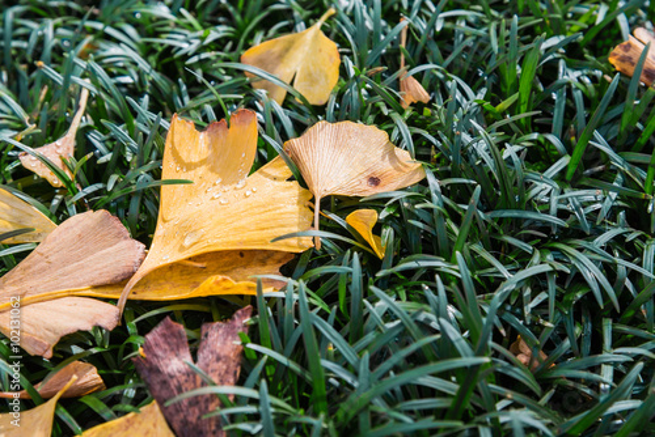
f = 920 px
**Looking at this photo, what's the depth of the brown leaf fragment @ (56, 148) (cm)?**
34.6 cm

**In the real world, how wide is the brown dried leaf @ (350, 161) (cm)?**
4.9 cm

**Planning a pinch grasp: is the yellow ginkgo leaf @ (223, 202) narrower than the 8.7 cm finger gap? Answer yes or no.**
Yes

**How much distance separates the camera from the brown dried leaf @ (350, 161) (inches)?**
12.5 in

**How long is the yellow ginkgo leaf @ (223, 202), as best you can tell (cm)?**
7.9 cm

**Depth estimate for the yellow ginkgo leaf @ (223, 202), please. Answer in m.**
0.308 m

